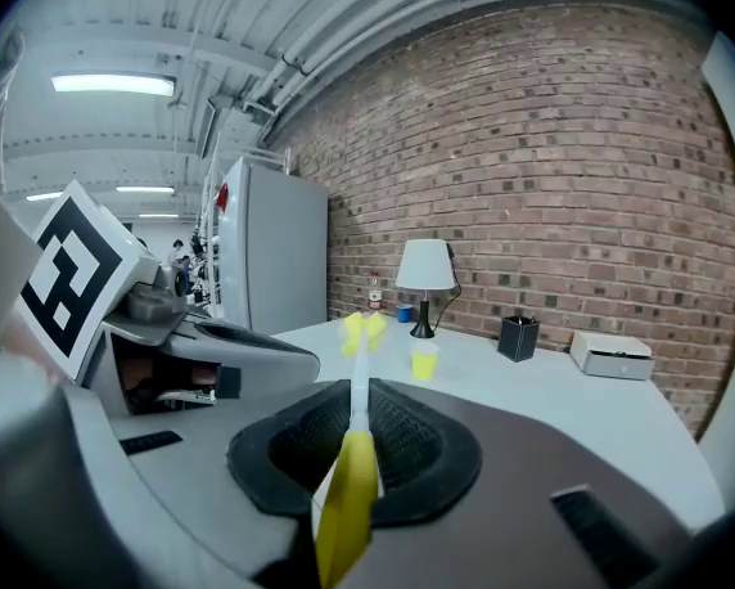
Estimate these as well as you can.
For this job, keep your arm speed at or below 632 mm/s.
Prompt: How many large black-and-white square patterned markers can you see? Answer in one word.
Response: One

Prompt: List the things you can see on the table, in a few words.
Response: Lamp, bottle, yellow cup, blue cup, black holder, white-and-grey box

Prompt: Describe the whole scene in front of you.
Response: You are looking over a white table beside a brick wall, with a lamp and several small items on it. A yellow and white object is in front of your gripper. A tall grey cabinet-like unit stands behind the table, and a white ceiling with pipes and bright lights is above.

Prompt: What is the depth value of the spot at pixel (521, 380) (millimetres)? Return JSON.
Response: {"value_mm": 402}

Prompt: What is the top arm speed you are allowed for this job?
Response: The top arm speed allowed is 632 mm/s.

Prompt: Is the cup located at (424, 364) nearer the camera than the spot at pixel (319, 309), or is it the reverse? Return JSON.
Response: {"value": "cup located at (424, 364)"}

